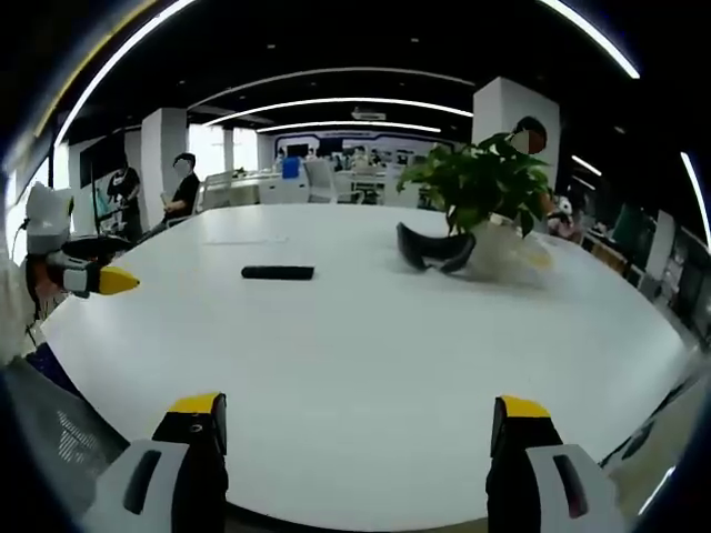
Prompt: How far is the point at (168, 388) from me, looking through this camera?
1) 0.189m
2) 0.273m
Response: 1) 0.189m

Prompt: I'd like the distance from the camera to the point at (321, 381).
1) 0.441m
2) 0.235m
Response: 2) 0.235m

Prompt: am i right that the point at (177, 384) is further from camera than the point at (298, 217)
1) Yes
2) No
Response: 2) No

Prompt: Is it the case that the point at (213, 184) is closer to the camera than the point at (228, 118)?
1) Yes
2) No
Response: 1) Yes

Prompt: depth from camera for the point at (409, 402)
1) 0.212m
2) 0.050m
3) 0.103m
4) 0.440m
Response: 1) 0.212m

